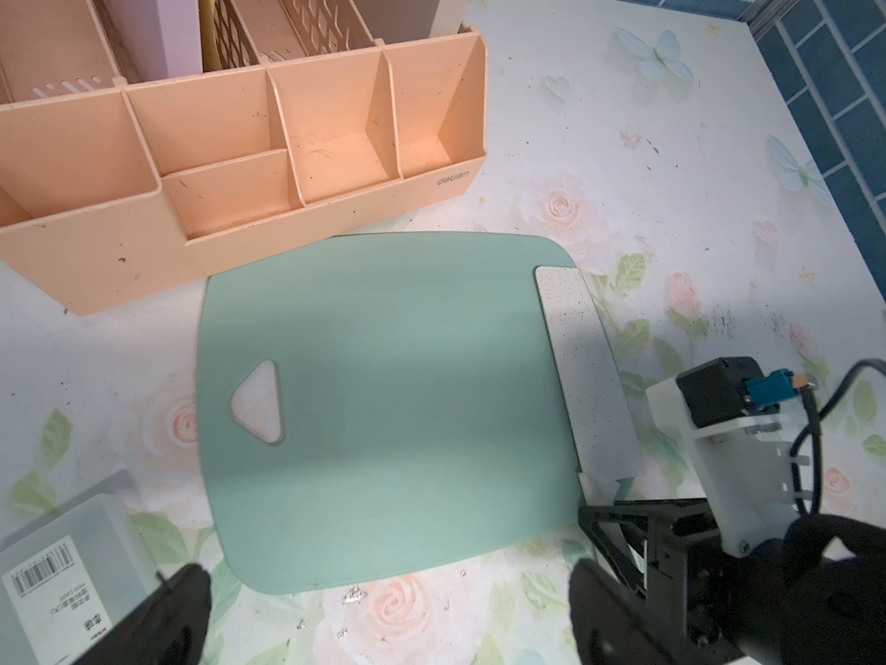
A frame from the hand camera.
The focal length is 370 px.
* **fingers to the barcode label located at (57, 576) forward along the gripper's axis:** 6.2 cm.
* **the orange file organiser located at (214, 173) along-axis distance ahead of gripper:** 19.1 cm.
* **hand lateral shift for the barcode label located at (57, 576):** Left 17.8 cm.
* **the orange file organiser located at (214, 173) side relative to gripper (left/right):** Left.
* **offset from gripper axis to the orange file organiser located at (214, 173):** Left 11.2 cm, then up 7.2 cm.
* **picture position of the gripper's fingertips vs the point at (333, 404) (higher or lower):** Lower.
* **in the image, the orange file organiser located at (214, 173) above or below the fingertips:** Above.
